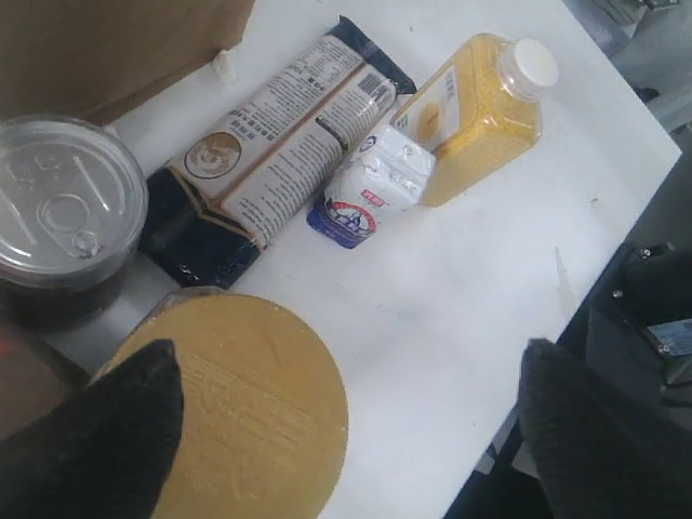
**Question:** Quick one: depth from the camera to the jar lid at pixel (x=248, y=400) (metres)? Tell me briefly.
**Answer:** Looks like 0.194 meters.

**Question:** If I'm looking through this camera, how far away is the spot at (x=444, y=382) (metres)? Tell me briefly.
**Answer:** 0.416 meters or so.

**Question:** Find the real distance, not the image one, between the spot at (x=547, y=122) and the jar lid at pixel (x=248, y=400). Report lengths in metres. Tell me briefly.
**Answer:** Estimated: 0.508 meters.

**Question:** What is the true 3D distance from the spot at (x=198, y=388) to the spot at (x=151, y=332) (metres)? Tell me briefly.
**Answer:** Somewhere around 0.026 meters.

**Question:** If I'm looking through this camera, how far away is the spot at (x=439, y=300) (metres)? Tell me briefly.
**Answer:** Approximately 0.443 meters.

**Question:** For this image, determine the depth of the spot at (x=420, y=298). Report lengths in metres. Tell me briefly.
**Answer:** Around 0.436 meters.

